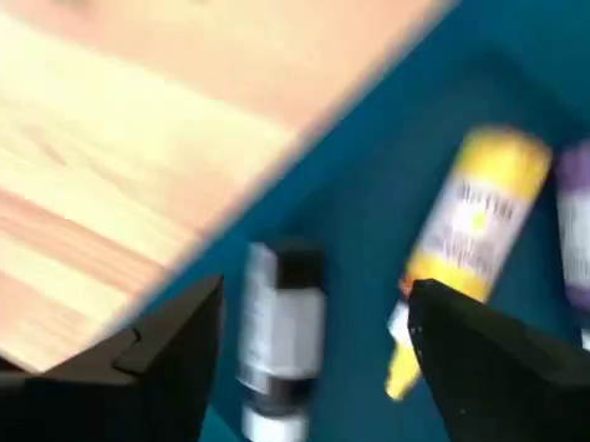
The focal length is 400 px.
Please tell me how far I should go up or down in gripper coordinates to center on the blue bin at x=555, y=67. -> up by 0.057 m
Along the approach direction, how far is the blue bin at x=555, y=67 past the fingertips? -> 0.101 m
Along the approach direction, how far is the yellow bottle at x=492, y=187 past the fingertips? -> 0.066 m
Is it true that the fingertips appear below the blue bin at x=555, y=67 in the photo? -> yes
